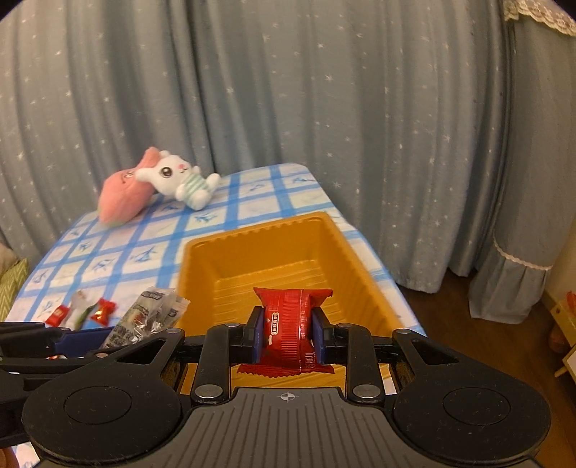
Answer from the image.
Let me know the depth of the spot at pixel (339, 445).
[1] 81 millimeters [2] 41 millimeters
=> [2]
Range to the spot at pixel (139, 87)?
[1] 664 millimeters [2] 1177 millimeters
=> [1]
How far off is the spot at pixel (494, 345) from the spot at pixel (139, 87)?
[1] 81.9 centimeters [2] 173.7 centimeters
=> [2]
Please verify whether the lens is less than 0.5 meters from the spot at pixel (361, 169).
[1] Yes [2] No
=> [2]
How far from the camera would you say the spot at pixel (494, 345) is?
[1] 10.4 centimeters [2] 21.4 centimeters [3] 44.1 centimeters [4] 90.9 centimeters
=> [4]
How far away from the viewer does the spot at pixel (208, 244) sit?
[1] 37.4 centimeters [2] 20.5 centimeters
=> [1]
